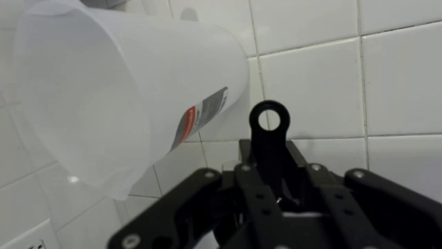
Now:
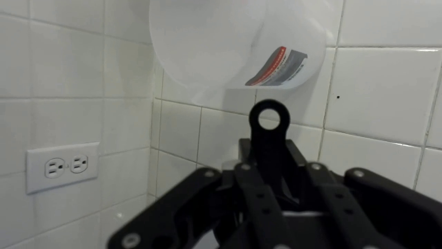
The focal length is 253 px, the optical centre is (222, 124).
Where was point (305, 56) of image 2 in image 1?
[224, 89]
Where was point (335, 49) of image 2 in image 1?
[257, 58]
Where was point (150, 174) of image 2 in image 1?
[121, 219]
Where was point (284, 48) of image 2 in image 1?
[192, 108]
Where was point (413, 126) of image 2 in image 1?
[351, 119]
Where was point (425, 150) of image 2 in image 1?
[368, 139]
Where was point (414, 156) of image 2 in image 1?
[359, 147]
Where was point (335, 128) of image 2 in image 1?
hidden
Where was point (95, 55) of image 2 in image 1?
[5, 133]
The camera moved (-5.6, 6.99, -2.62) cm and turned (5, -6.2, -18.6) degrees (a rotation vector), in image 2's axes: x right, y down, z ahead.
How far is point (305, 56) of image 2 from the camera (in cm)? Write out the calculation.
Same point in image 1: (224, 89)
Lens distortion: small
Without the rotation = (224, 89) rotated by (-5, 6.2, 18.6) degrees = (258, 118)
Shift in y = 118 - 56 = 62 px
Pixels from centre = 118 - 124 = -6 px
Depth = (focal length * move down - pixels from centre * move ahead) / shift = (253 * 6.99 - (-6) * (-2.62)) / 62 = (1768.47 - 15.72) / 62 = 1752.75 / 62 = 28.3 cm
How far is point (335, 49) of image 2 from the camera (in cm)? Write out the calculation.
Same point in image 1: (257, 58)
Lens distortion: small
Without the rotation = (257, 58) rotated by (-5, 6.2, 18.6) degrees = (300, 98)
Shift in y = 98 - 49 = 49 px
Pixels from centre = 98 - 124 = -26 px
Depth = (focal length * move down - pixels from centre * move ahead) / shift = (253 * 6.99 - (-26) * (-2.62)) / 49 = (1768.47 - 68.12) / 49 = 1700.35 / 49 = 34.7 cm
